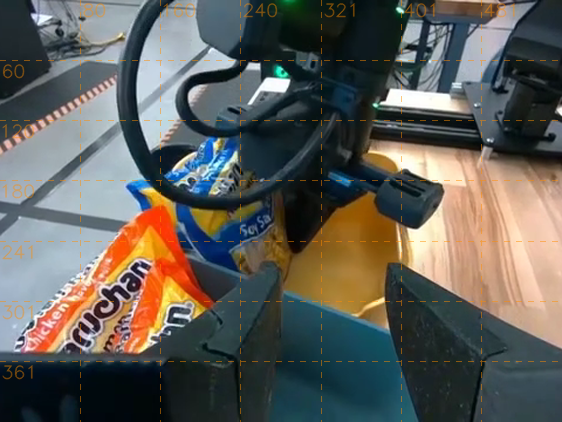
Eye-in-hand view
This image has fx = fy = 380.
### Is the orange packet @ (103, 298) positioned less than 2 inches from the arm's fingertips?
No.

